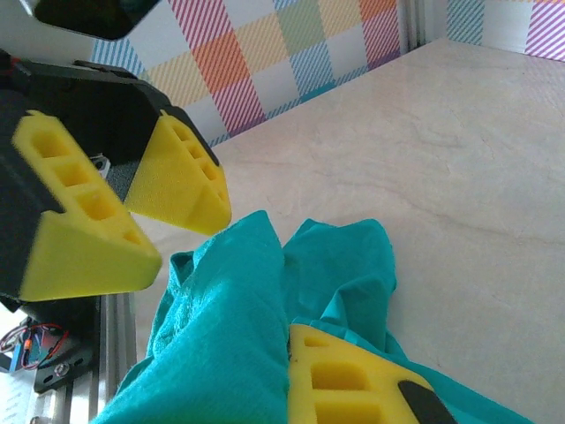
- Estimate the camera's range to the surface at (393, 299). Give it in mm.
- 325 mm
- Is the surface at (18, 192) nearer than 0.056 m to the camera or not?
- no
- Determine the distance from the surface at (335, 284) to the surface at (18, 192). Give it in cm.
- 28.4 cm
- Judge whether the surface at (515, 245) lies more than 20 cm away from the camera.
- yes
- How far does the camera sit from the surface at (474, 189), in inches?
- 15.4 in
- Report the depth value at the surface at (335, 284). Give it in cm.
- 33.6 cm
